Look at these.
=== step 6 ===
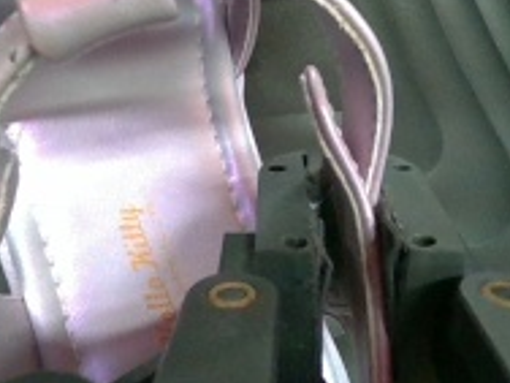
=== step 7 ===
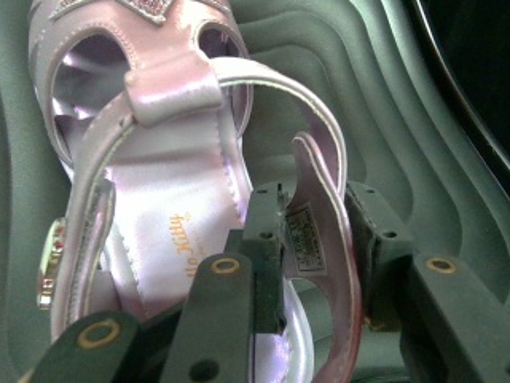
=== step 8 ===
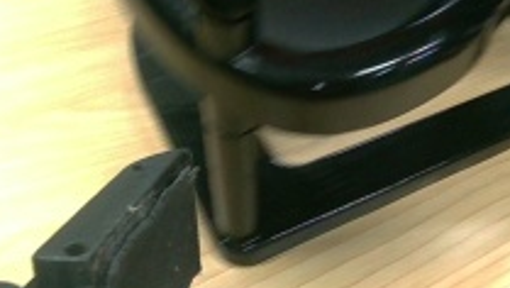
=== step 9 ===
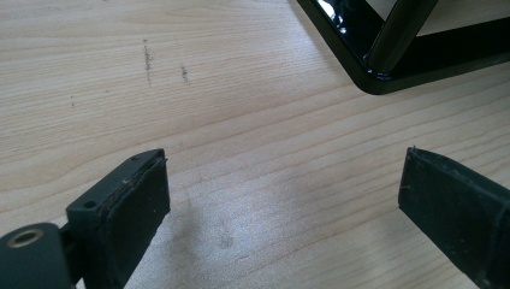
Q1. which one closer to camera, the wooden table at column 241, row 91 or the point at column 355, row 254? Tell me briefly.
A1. That's the point at column 355, row 254.

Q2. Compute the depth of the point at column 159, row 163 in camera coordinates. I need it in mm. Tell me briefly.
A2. That's 82 millimetres.

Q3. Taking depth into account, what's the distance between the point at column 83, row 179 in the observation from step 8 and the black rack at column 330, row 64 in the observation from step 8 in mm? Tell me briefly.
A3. Just about 145 millimetres.

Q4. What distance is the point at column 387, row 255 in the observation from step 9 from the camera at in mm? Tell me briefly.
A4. That's 111 millimetres.

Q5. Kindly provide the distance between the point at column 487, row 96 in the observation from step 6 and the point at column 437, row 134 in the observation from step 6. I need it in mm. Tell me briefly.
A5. It's about 23 millimetres.

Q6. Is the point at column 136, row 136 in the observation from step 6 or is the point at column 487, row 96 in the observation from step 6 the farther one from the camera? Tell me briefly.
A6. I think the point at column 487, row 96 in the observation from step 6.

